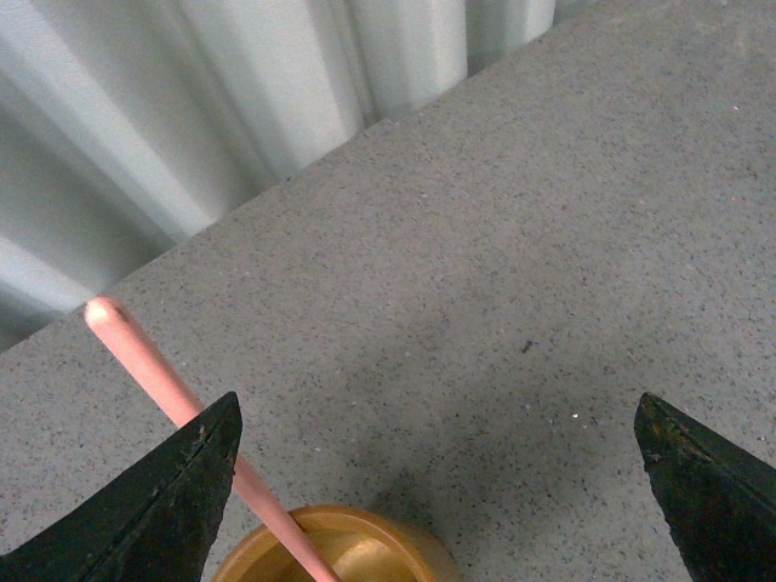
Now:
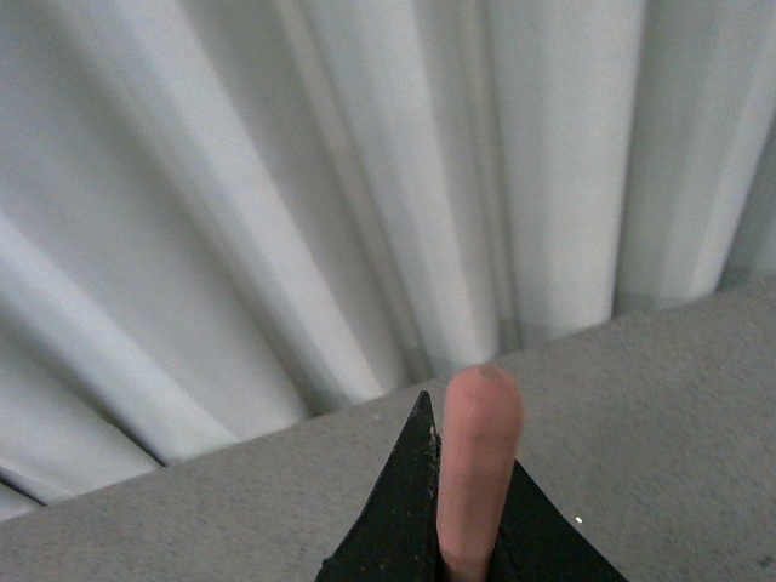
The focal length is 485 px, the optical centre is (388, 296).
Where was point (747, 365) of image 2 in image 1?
[500, 148]
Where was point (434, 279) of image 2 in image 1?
[77, 108]
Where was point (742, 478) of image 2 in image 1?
[502, 267]
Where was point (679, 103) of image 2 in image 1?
out of view
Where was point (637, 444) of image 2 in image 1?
[394, 264]
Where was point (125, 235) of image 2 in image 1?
out of view
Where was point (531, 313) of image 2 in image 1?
[269, 150]
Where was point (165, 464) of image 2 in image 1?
out of view
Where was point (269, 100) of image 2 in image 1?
out of view
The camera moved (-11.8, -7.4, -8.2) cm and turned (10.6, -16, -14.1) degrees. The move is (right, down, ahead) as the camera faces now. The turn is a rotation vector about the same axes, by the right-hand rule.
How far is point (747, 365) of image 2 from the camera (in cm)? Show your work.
Match in image 1: (500, 148)
Lens distortion: small
Without the rotation = (500, 148) rotated by (-10.6, 16, 14.1) degrees = (675, 281)
Disparity in y = 281 − 365 = -84 px
Pixels from centre = 281 − 296 = -15 px
Depth = (focal length × move down − pixels from centre × move ahead) / disparity = (485 × (-7.4) − (-15) × (-8.2)) / (-84) = (-3589 − 123) / (-84) = -3712 / (-84) = 44.2 cm
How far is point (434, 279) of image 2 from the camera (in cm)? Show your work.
Match in image 1: (77, 108)
Lens distortion: small
Without the rotation = (77, 108) rotated by (-10.6, 16, 14.1) degrees = (288, 177)
Disparity in x = 288 − 434 = -146 px
Pixels from centre = 288 − 388 = -100 px
Depth = (focal length × move right − pixels from centre × move ahead) / disparity = (485 × (-11.8) − (-100) × (-8.2)) / (-146) = (-5723 − 820) / (-146) = -6543 / (-146) = 44.8 cm
